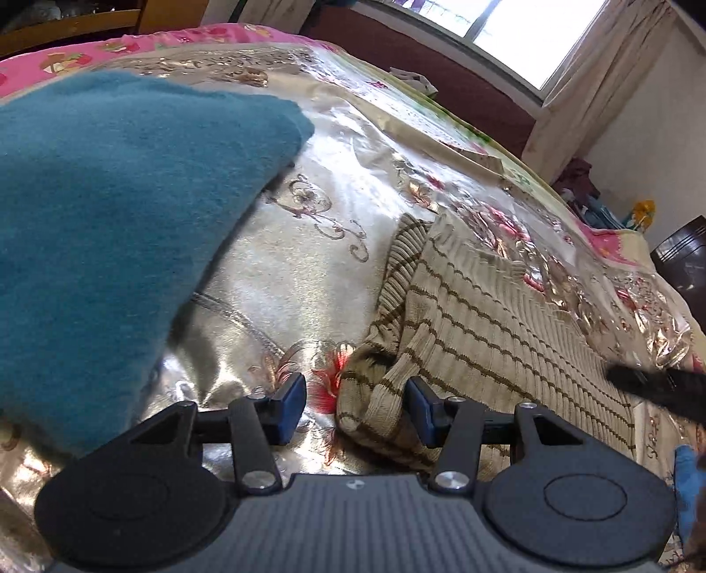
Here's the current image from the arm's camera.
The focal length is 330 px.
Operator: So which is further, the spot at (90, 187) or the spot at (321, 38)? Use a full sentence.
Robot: Comparing the spot at (321, 38) and the spot at (90, 187), the more distant object is the spot at (321, 38).
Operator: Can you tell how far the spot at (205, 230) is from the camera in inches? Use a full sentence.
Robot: The camera is separated from the spot at (205, 230) by 5.3 in.
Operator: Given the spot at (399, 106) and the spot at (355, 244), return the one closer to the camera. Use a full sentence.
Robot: Between the spot at (399, 106) and the spot at (355, 244), the one more in the foreground is the spot at (355, 244).
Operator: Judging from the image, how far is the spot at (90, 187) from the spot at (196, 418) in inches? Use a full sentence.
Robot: The distance of the spot at (90, 187) from the spot at (196, 418) is about 3.7 in.
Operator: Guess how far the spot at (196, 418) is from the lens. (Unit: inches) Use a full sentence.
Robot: The distance between the camera and the spot at (196, 418) comes out to 3.4 in.
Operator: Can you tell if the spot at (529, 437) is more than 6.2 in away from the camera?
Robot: No
